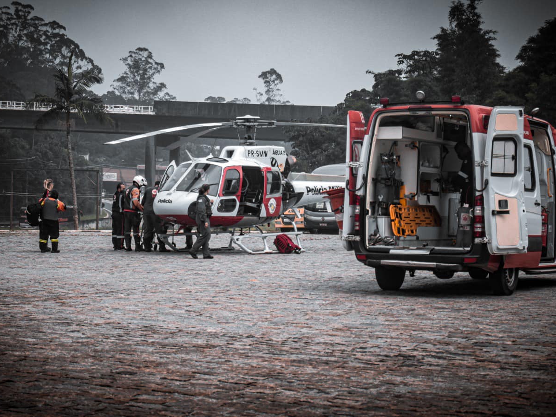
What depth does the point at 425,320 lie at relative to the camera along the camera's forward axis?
8084mm

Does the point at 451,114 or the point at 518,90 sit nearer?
the point at 451,114

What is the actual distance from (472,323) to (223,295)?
3731 mm

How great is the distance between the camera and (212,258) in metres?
17.3

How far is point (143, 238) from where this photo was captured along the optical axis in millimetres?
19940

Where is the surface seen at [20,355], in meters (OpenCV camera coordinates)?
(-2.12, 1.21, 5.92)

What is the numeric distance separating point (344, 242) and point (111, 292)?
11.7 ft

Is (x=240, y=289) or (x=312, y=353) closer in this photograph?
(x=312, y=353)

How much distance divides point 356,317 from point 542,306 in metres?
2.75

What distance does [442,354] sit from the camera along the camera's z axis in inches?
245

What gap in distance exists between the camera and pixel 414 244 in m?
11.9

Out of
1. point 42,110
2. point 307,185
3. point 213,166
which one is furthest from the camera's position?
point 42,110

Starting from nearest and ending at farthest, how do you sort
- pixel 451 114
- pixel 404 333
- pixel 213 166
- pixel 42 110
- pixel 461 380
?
pixel 461 380 → pixel 404 333 → pixel 451 114 → pixel 213 166 → pixel 42 110

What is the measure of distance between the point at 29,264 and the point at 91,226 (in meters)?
48.8

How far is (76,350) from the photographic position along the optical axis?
20.2ft

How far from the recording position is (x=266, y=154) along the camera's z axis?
20139 millimetres

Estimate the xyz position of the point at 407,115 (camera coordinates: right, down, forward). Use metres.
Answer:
(1.95, -1.40, 10.98)

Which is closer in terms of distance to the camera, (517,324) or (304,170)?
(517,324)

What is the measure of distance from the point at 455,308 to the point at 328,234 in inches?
1002

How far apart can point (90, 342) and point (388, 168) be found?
634cm

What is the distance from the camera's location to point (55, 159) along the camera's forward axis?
75.8 meters

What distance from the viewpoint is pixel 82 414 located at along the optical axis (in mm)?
4323

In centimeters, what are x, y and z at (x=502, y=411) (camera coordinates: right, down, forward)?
(139, 126, 452)
